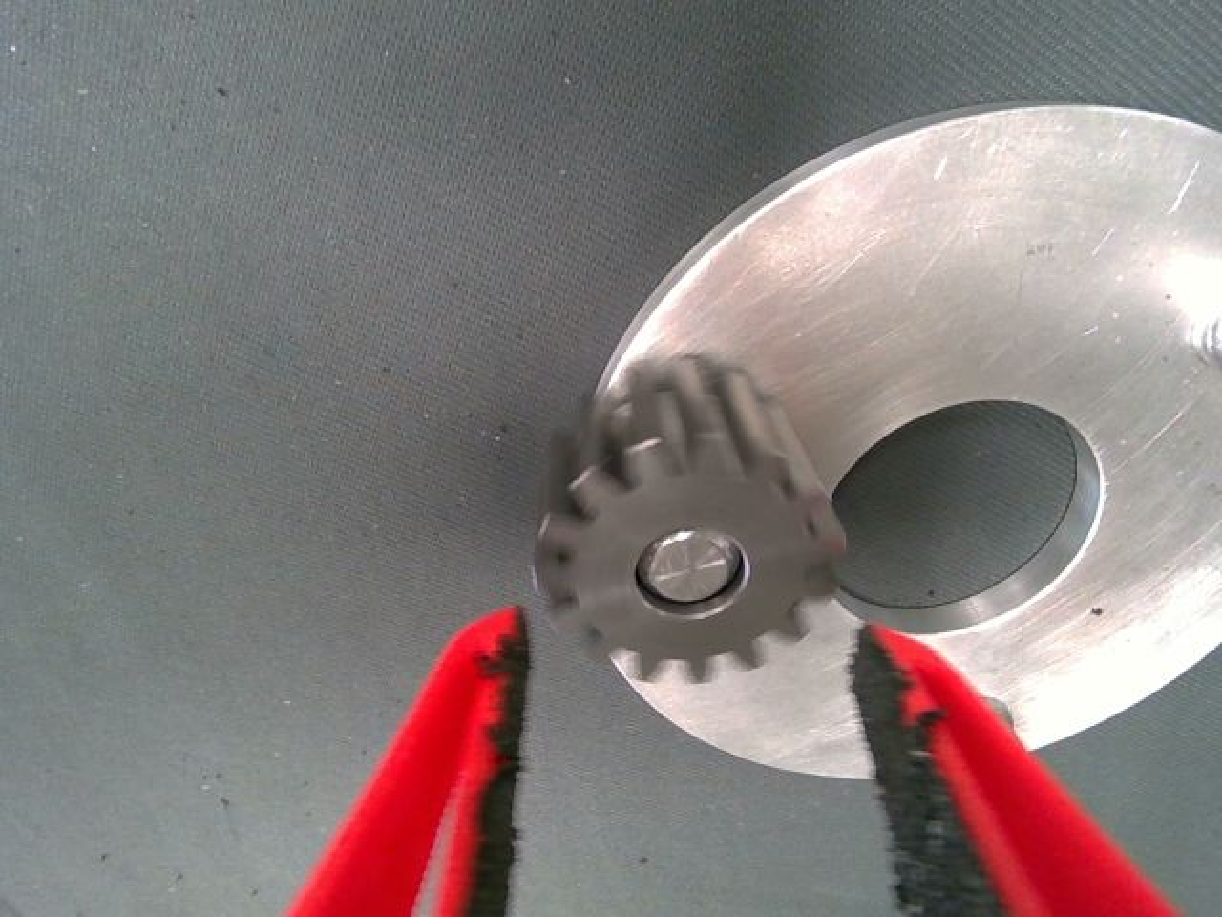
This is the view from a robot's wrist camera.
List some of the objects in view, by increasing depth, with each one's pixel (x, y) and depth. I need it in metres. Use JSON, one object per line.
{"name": "gray metal gear", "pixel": [688, 520], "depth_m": 0.095}
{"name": "silver metal ring", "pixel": [1066, 262], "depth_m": 0.109}

